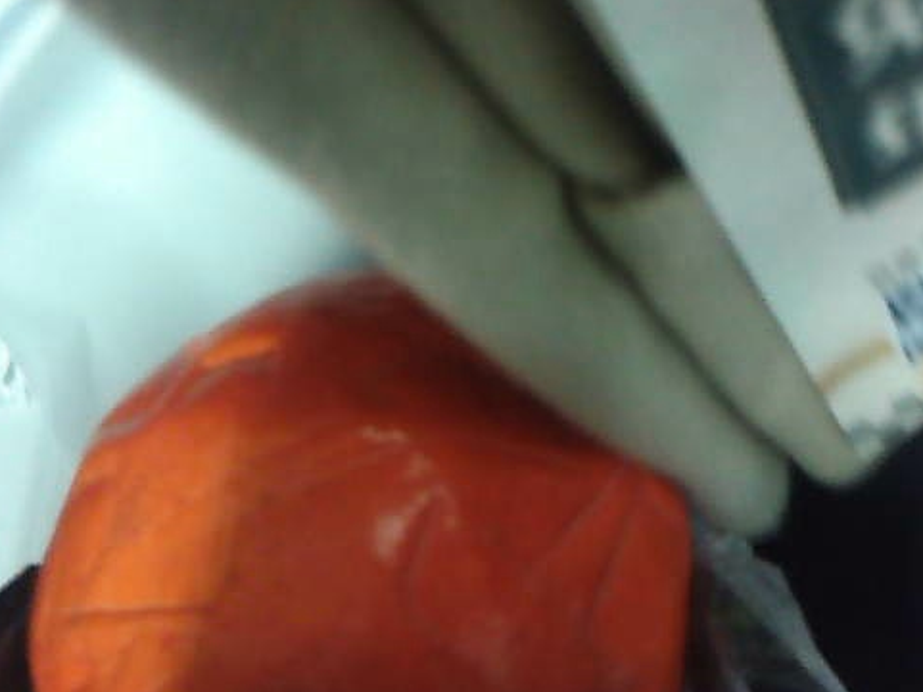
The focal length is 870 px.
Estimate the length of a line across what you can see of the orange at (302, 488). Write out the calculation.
True size ~ 6.0 cm
Opposite edges: (71, 488), (676, 488)
Apparent size = 676 - 71 = 605 px
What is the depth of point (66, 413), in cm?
16.6
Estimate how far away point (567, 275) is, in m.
0.069
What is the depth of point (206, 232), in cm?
16.2
